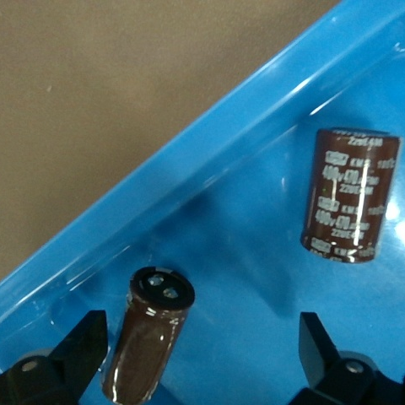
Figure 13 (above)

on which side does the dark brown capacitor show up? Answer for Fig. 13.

right

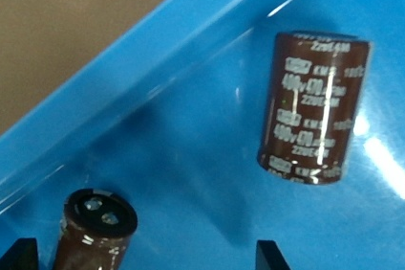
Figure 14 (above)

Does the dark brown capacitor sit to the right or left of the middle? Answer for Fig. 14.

right

